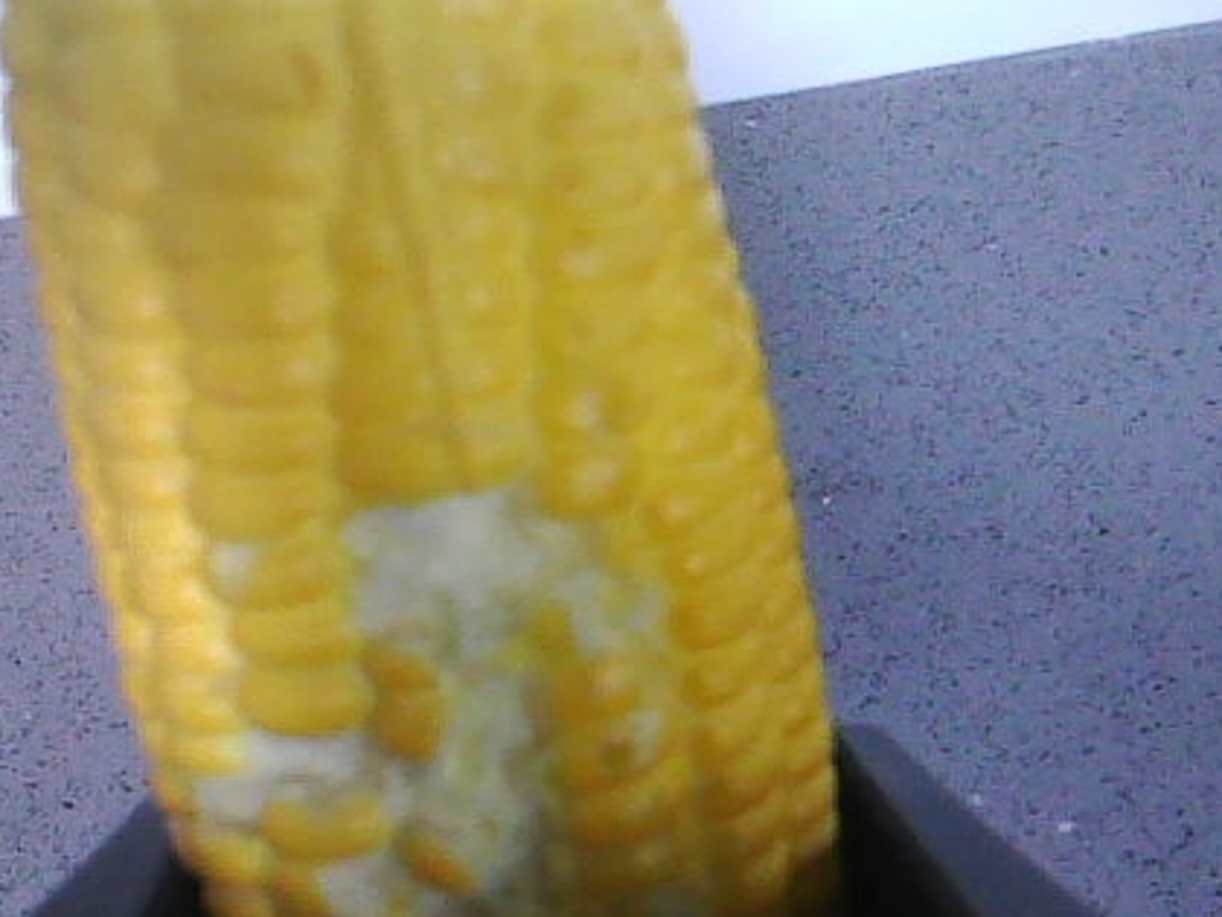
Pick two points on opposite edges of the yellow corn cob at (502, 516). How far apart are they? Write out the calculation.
Physical size ≈ 4.4 cm
Endpoints: (109, 596), (779, 461)
Size in the image = √((779 − 109)² + (596 − 461)²) = 683 px
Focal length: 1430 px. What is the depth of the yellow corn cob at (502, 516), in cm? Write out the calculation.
Depth = focal length × physical size / size in the image = 1430 × 4.4 / 683 = 9.2 cm
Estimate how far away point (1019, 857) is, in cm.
9.2
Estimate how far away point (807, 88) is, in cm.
51.6
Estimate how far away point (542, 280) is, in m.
0.086
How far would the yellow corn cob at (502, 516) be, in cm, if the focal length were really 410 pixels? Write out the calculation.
Depth = focal length × physical size / size in the image = 410 × 4.4 / 683 = 2.6 cm
